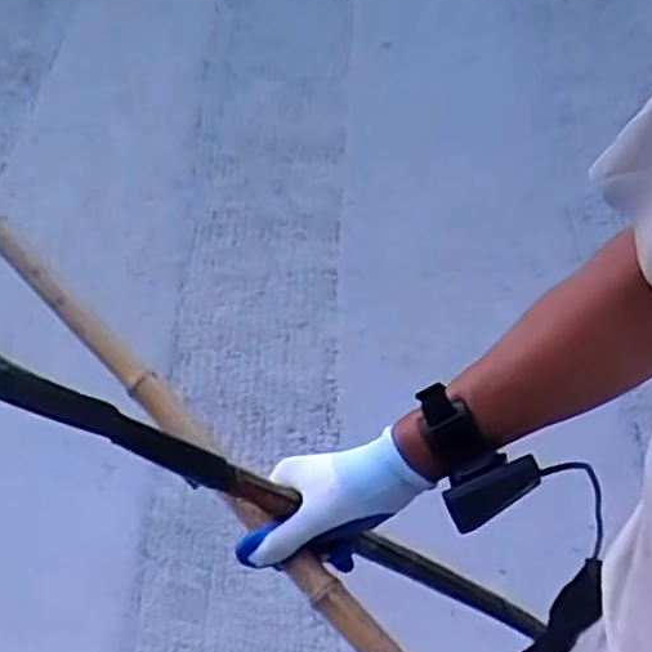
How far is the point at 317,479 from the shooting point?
1.879ft

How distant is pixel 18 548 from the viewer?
1.333 meters

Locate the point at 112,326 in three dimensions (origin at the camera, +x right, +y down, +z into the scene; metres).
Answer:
(-0.448, 0.001, 1.653)

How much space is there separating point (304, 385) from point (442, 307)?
1.274 feet

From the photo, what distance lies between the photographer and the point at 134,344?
1.631 metres

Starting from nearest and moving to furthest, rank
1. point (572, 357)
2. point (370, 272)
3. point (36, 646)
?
point (572, 357)
point (36, 646)
point (370, 272)

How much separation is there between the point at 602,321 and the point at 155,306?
133.9cm

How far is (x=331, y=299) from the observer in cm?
178.5

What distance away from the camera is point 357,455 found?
579 millimetres

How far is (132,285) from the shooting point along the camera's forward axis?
5.650 feet

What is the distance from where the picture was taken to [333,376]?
1639 millimetres

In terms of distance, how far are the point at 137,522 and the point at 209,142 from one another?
1077mm

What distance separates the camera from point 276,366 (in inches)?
65.11

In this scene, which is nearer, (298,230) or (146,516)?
(146,516)

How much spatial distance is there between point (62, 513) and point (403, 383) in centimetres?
75.4

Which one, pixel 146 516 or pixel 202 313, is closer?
pixel 146 516

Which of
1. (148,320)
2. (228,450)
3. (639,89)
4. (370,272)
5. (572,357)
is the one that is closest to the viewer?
(572,357)

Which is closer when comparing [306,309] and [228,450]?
[228,450]

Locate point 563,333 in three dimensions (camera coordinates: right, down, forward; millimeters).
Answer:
(152, 5, 518)

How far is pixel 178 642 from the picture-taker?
4.211ft

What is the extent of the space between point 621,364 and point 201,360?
3.998 ft

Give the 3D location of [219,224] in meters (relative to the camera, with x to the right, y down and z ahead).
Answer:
(-0.251, -0.237, 1.881)

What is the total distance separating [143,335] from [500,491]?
121.8 cm
